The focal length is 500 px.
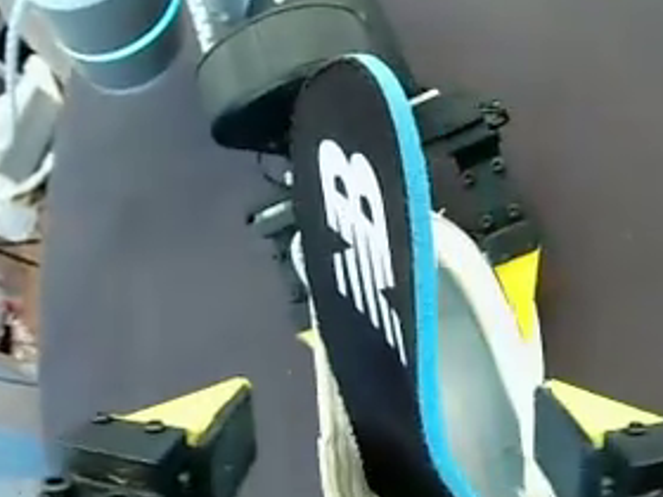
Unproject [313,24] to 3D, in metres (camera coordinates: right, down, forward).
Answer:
(-0.008, -0.077, 0.160)

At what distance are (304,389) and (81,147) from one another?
0.355 m

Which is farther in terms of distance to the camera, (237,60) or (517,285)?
(517,285)

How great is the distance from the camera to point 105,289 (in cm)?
38.8

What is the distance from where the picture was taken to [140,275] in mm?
370

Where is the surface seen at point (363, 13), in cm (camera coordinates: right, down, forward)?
(1.1, -9.6, 18.8)

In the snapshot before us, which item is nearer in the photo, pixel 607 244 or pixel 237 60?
pixel 237 60

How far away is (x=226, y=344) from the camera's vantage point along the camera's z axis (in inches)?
12.45

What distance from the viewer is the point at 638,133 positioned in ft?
0.748

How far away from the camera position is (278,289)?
1.011 feet

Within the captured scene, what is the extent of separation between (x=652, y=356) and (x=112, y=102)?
0.500m

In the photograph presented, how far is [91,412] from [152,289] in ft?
0.405

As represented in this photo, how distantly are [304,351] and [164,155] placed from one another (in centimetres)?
21.1

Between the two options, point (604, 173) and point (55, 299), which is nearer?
point (604, 173)

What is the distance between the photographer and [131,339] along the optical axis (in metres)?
0.359

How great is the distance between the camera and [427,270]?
112 millimetres

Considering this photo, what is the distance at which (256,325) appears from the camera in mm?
309
